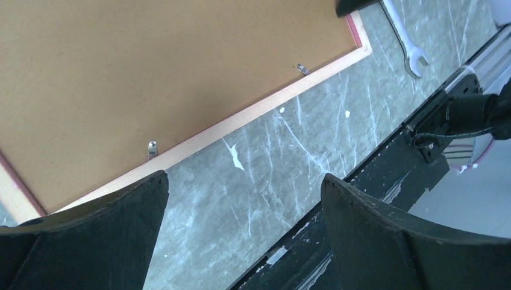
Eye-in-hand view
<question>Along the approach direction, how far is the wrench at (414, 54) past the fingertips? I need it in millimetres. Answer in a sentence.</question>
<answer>The forward distance from the fingertips along the gripper's axis to the wrench at (414, 54) is 301 mm.</answer>
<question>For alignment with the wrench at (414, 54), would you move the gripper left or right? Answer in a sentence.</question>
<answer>To line up with the wrench at (414, 54), the gripper must shift right.</answer>
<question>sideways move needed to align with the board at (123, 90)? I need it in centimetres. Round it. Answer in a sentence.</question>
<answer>Laterally, the board at (123, 90) lies away from the gripper tips by 13 cm left.</answer>
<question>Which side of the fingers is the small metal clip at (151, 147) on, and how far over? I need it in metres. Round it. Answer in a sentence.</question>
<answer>Centering the tool tip on the small metal clip at (151, 147) calls for a sideways translation of 0.10 m left.</answer>
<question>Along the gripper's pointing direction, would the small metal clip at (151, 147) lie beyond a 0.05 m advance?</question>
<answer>Yes</answer>
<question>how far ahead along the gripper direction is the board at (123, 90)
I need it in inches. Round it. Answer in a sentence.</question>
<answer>The board at (123, 90) lies ahead of the gripper tips, along the gripper axis, by 5 in.</answer>
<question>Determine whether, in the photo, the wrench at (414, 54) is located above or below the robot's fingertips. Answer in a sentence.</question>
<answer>In the photo, the wrench at (414, 54) is above the robot's fingertips.</answer>
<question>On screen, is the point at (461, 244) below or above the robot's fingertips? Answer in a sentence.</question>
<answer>In the camera image, the point at (461, 244) is below the robot's fingertips.</answer>
